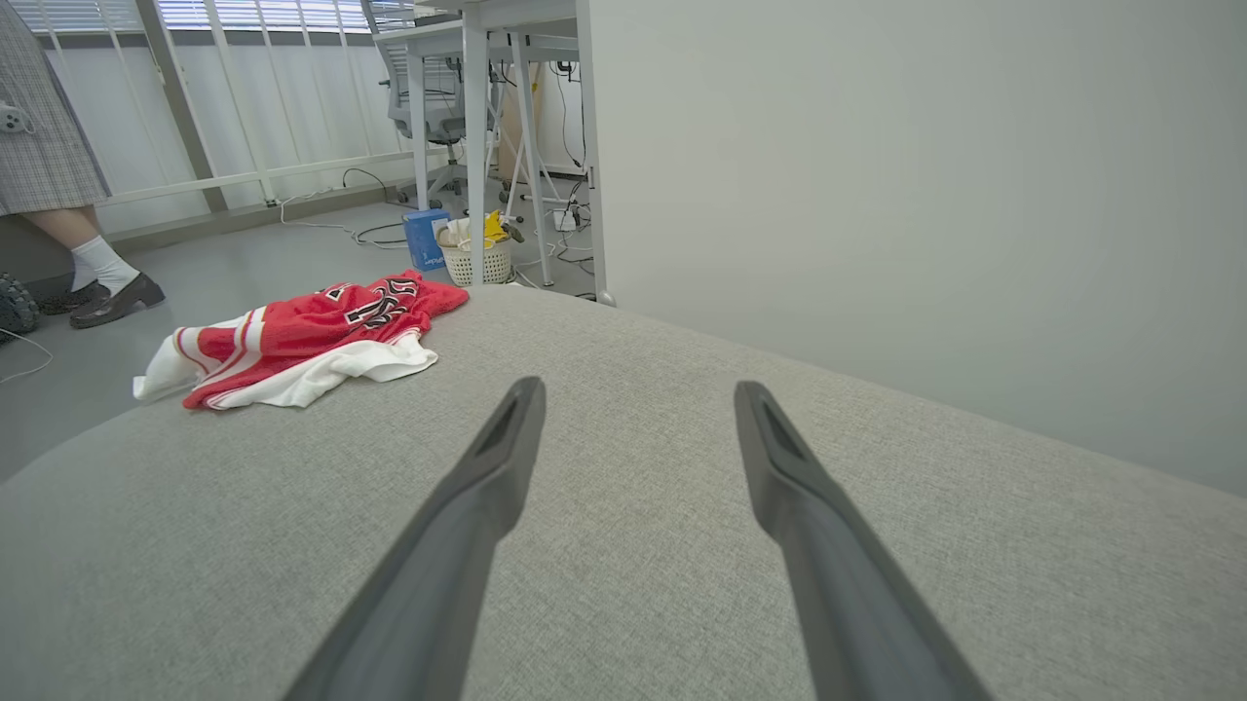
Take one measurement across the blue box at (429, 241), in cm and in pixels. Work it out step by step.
Real size ≈ 20.7 cm
Opposite edges: (425, 211), (433, 268)
Apparent size = √((433 − 425)² + (268 − 211)²) = 58 px
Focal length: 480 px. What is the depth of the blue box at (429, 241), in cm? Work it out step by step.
Depth = focal length × real size ÷ apparent size = 480 × 20.7 ÷ 58 = 171.3 cm
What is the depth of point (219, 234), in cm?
244.2
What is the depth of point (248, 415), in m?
0.357
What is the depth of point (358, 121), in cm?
276.3
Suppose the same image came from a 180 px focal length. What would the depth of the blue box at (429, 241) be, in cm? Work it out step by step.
Depth = focal length × real size ÷ apparent size = 180 × 20.7 ÷ 58 = 64.2 cm
